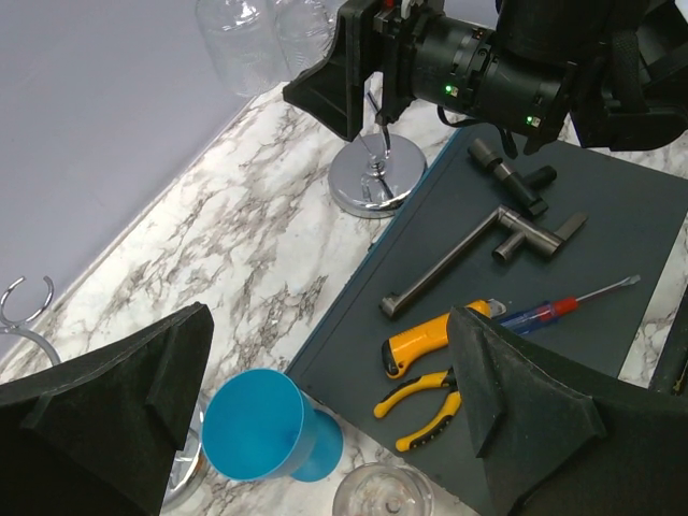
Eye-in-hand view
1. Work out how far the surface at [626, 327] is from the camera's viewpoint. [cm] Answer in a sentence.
In camera coordinates, the surface at [626, 327] has a depth of 42.3 cm.
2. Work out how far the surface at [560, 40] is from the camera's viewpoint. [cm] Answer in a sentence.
In camera coordinates, the surface at [560, 40] has a depth of 23.5 cm.
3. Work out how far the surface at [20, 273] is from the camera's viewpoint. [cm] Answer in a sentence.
In camera coordinates, the surface at [20, 273] has a depth of 57.9 cm.
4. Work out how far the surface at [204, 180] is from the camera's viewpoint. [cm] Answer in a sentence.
In camera coordinates, the surface at [204, 180] has a depth of 69.3 cm.
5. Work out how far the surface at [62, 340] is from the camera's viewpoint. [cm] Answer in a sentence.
In camera coordinates, the surface at [62, 340] has a depth of 59.4 cm.
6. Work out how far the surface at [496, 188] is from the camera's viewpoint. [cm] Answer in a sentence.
In camera coordinates, the surface at [496, 188] has a depth of 52.8 cm.
